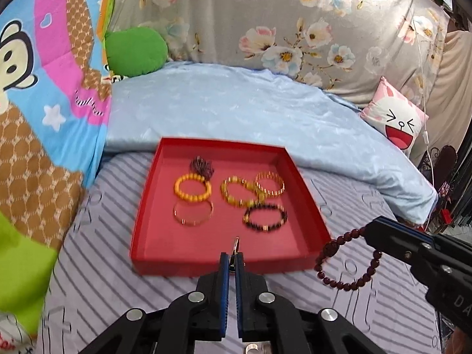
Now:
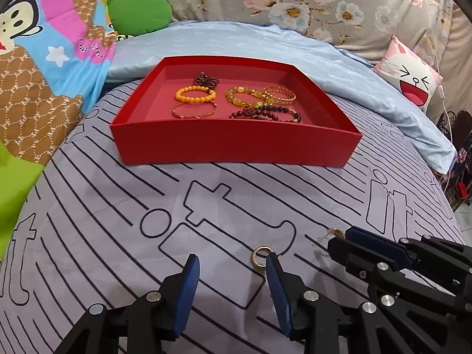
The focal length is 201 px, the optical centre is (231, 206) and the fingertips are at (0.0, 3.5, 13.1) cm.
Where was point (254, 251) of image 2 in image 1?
[246, 349]
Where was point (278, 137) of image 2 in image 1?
[266, 258]
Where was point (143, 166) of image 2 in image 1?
[155, 278]
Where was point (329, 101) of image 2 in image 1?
[312, 201]
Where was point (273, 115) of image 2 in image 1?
[263, 221]
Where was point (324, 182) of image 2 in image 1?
[300, 287]
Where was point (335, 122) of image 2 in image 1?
[315, 227]
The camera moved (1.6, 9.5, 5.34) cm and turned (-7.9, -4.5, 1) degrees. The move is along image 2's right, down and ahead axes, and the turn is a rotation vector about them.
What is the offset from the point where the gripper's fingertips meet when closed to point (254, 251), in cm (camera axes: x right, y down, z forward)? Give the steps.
Match in image 1: (246, 349)
Lens distortion: too large to triangulate
Depth ≈ 14.1 cm
Right of the camera = (x − centre x) × depth / focal length = (254 − 231) × 14.1 / 201 = 1.6 cm
Down from the camera = (y − centre y) × depth / focal length = (251 − 206) × 14.1 / 201 = 3.2 cm
Offset = (right, down, depth) − fingertips = (1.6, 3.2, 14.1) − (0.0, 3.5, 13.1) = (1.6, -0.3, 1.0) cm
Is that point where the fingertips would close? maybe
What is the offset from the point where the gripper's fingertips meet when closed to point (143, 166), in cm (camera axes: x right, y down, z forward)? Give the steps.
Match in image 1: (155, 278)
Lens distortion: too large to triangulate
Depth ≈ 18.0 cm
Right of the camera ≈ -8.6 cm
Down from the camera ≈ -3.8 cm
Offset = (right, down, depth) − fingertips = (-8.6, -3.8, 18.0) − (0.0, 3.5, 13.1) = (-8.6, -7.3, 4.9) cm
Is that point where the fingertips would close? no
